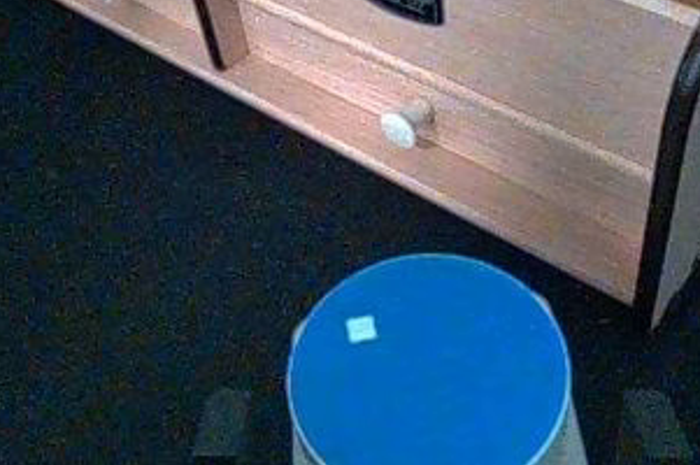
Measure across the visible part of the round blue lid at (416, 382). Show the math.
Real size ≈ 5.3 cm
Endpoints: (287, 382), (568, 382)
Size in pixels = 568 - 287 = 281 px
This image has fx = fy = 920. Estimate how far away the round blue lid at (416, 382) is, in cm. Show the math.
Distance = focal length × real size / size in pixels = 920 × 5.3 / 281 = 17.4 cm
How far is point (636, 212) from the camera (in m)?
0.24
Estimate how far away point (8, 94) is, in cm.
33.2
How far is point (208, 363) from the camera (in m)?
0.25
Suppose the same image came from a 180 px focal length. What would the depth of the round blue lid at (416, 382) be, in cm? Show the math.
Distance = focal length × real size / size in pixels = 180 × 5.3 / 281 = 3.4 cm
